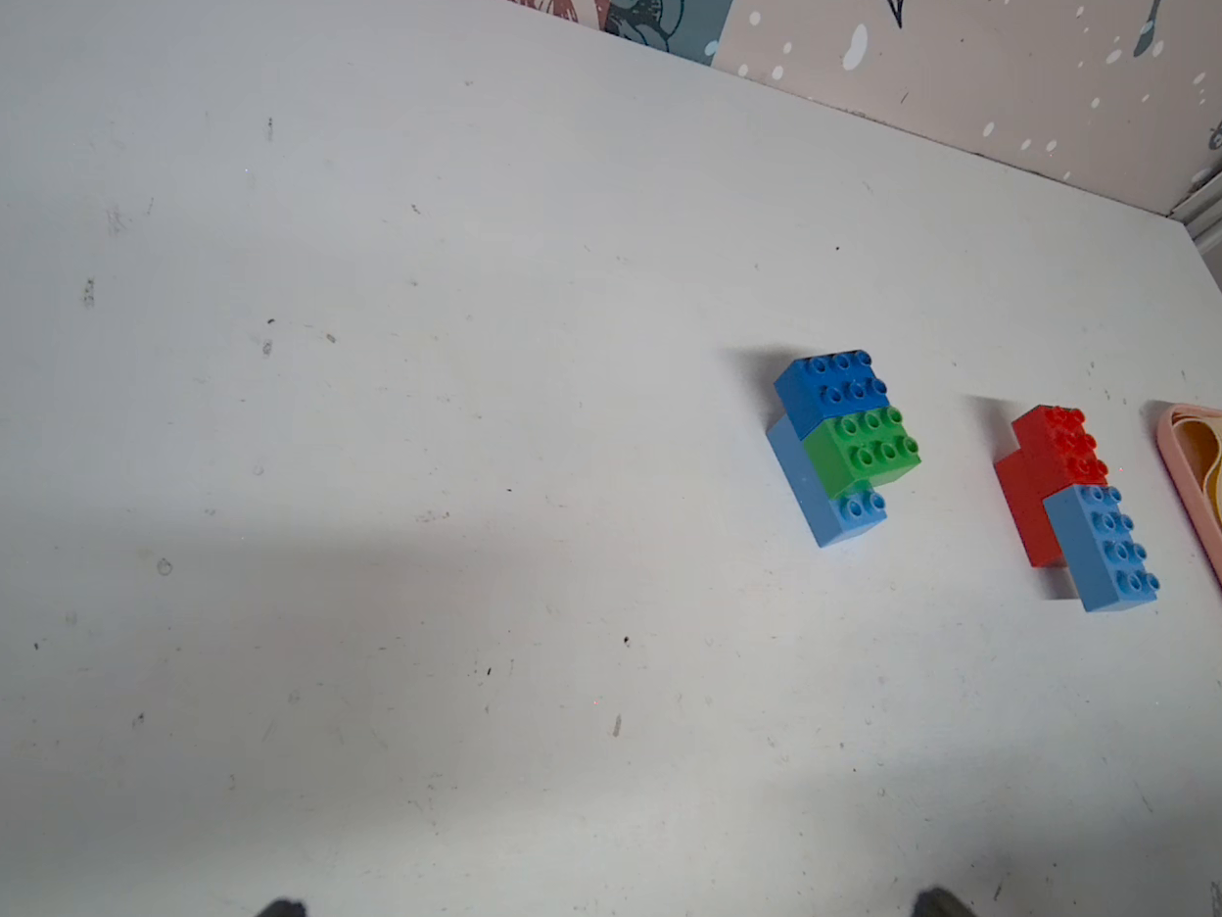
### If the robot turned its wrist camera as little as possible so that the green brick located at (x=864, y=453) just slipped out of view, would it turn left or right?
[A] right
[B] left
B

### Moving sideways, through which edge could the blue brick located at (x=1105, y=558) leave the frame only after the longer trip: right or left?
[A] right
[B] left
B

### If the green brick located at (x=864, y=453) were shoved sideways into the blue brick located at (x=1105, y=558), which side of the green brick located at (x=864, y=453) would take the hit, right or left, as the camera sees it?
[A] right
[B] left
A

